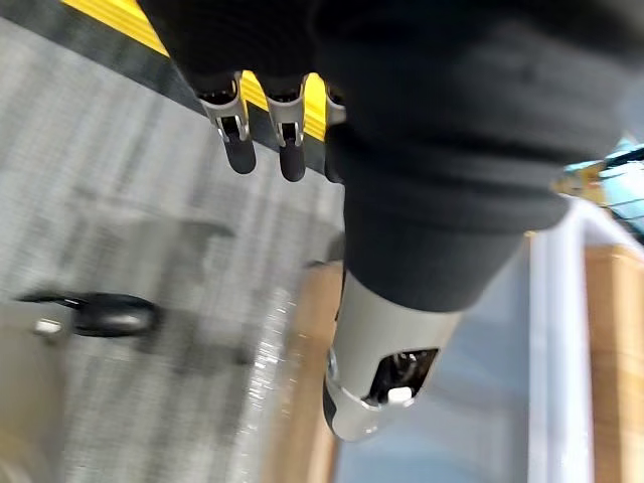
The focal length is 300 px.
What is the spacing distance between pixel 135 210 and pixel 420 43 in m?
0.61

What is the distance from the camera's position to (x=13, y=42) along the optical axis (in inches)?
19.46

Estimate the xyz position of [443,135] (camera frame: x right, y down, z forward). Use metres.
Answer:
(0.018, -0.018, 0.048)

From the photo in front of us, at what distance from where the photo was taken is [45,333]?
43.2cm

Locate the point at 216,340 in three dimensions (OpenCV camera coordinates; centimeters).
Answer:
(-20.8, 16.5, 55.9)

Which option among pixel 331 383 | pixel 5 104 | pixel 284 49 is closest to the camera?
pixel 284 49

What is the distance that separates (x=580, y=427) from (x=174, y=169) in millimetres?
656

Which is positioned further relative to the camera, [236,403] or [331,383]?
[236,403]

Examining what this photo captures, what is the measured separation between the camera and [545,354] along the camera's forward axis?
0.25 m

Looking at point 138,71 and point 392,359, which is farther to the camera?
point 138,71

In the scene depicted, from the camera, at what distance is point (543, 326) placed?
10.23 inches

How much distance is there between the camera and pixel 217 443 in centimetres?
53.2

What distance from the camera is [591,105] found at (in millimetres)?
46

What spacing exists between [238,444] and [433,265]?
2.038 feet

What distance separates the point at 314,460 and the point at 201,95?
23.60 inches

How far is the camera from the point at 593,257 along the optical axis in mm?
267

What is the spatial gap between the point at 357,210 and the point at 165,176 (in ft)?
1.99

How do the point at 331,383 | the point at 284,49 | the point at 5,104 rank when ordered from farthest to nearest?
the point at 5,104
the point at 331,383
the point at 284,49

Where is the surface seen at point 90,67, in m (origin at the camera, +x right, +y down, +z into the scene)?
(-0.430, -0.326, 0.545)

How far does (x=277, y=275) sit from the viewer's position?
63.0cm

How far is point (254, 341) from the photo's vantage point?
0.59 metres

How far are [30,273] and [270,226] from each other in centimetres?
37.8

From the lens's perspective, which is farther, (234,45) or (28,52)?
(28,52)
